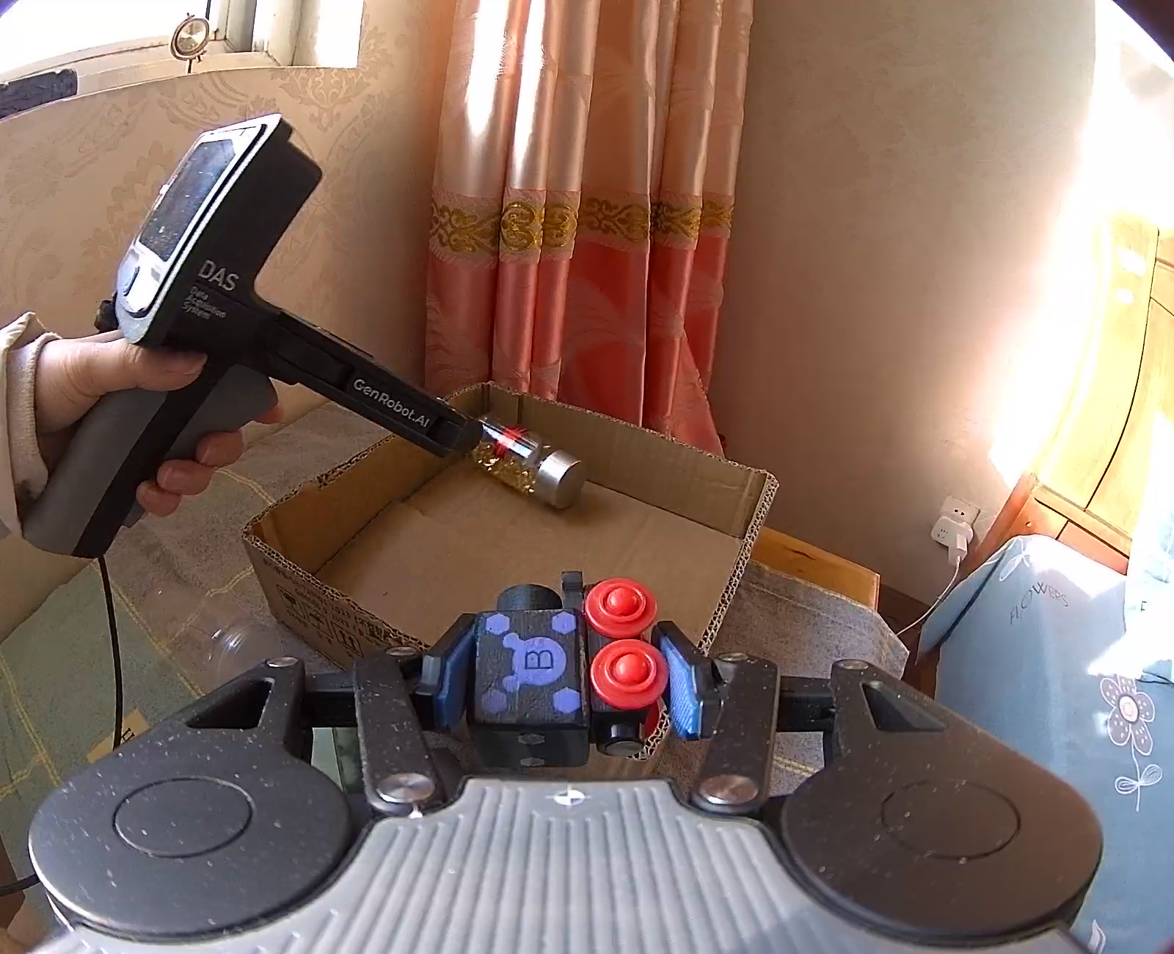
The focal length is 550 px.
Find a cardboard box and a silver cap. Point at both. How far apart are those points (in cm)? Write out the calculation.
Cardboard box: at (401, 541), depth ≈ 37.5 cm
Silver cap: at (560, 478), depth ≈ 40.0 cm
Difference across the image ≈ 12.1 cm
Depth difference = 40.0 - 37.5 = 2.5 cm
Distance = sqrt(difference across the image^2 + depth difference^2) = sqrt(12.1^2 + 2.5^2) = 12.4 cm
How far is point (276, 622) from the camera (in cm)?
32.5
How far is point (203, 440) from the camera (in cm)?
16.4
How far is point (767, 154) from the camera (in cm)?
78.9
